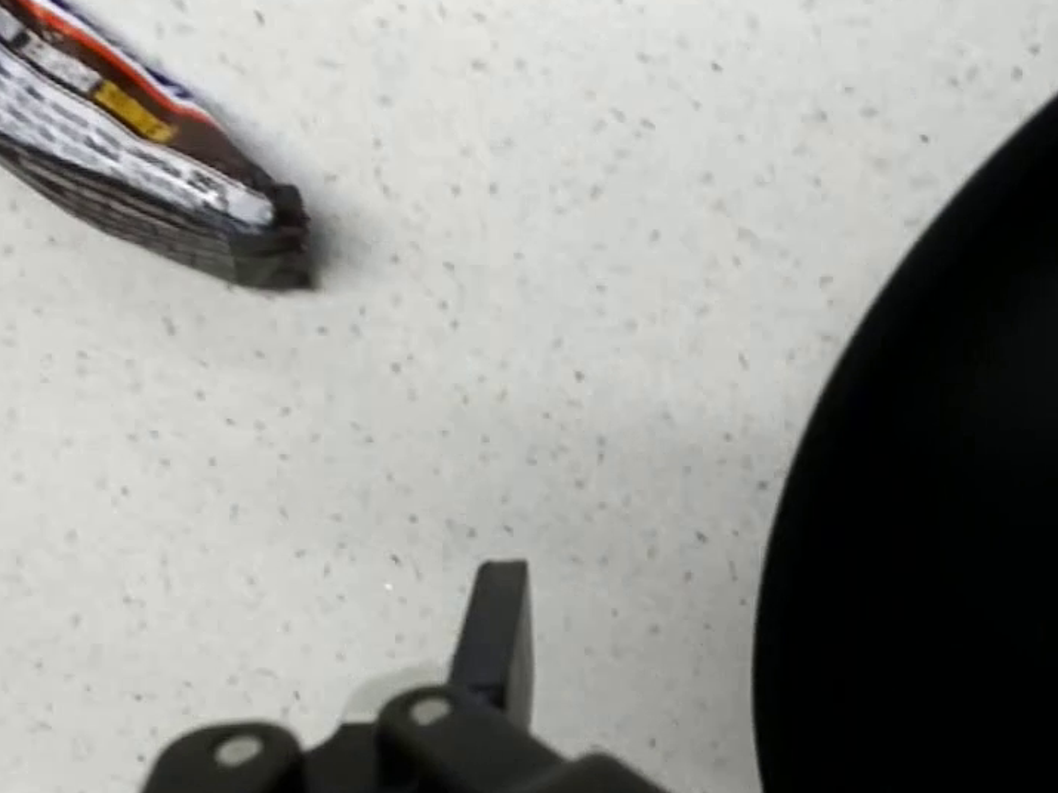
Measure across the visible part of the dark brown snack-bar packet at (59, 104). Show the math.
True size ≈ 3.7 cm
Edges: (11, 169), (110, 38)
Size in pixels = √((110 - 11)² + (169 - 38)²) = 164 px
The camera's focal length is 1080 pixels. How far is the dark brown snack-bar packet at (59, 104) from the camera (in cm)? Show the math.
Depth = focal length · true size / size in pixels = 1080 · 3.7 / 164 = 24.4 cm
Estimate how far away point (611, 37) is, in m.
0.237
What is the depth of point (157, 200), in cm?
22.9
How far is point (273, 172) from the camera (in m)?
0.255
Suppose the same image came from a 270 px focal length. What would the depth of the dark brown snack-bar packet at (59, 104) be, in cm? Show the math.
Depth = focal length · true size / size in pixels = 270 · 3.7 / 164 = 6.1 cm
